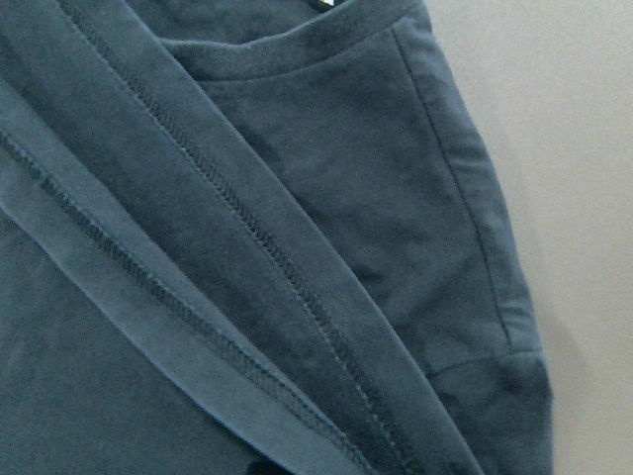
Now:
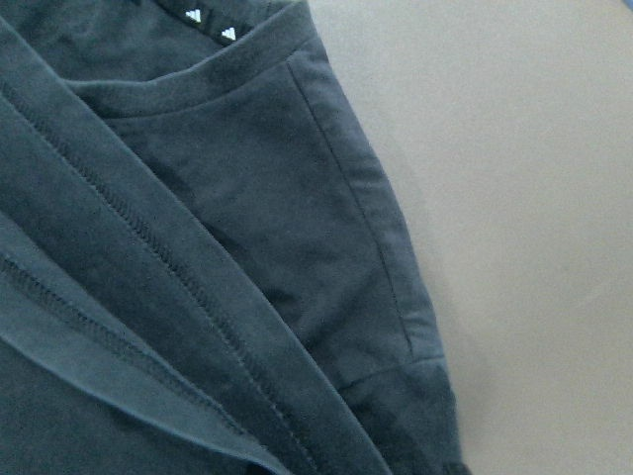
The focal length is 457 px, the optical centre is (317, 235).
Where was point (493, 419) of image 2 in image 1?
[588, 418]
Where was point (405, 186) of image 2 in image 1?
[506, 167]
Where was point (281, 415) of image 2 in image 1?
[365, 396]
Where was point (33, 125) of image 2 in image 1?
[126, 82]
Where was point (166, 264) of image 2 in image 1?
[253, 233]
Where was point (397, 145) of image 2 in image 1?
[499, 124]
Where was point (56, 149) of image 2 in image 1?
[148, 109]
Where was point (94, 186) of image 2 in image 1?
[184, 149]
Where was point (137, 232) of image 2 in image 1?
[226, 198]
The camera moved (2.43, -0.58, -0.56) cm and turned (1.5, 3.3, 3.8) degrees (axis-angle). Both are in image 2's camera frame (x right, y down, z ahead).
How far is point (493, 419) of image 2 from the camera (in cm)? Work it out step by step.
Match in image 1: (588, 418)
Lens distortion: small
With the camera's turn undone = (588, 418) rotated by (-1.5, -3.3, -3.8) degrees = (568, 409)
Shift in x = 568 − 493 = 75 px
Pixels from centre = 568 − 317 = 251 px
Depth = (focal length × move right − pixels from centre × move ahead) / shift = (457 × 2.43 − 251 × (-0.56)) / 75 = (1110.51 − (-140.56)) / 75 = 1251.07 / 75 = 16.7 cm
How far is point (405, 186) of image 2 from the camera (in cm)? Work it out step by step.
Match in image 1: (506, 167)
Lens distortion: small
With the camera's turn undone = (506, 167) rotated by (-1.5, -3.3, -3.8) degrees = (471, 169)
Shift in x = 471 − 405 = 66 px
Pixels from centre = 471 − 317 = 154 px
Depth = (focal length × move right − pixels from centre × move ahead) / shift = (457 × 2.43 − 154 × (-0.56)) / 66 = (1110.51 − (-86.24)) / 66 = 1196.75 / 66 = 18.1 cm
